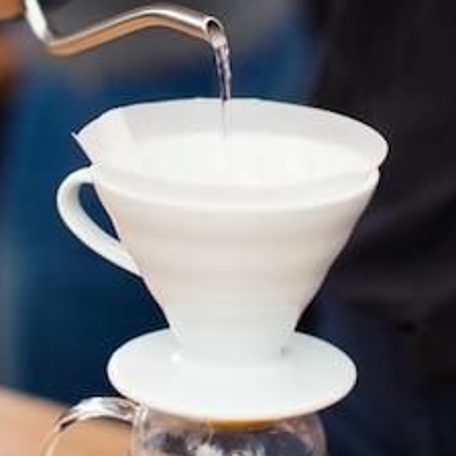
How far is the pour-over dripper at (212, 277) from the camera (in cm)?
76.6
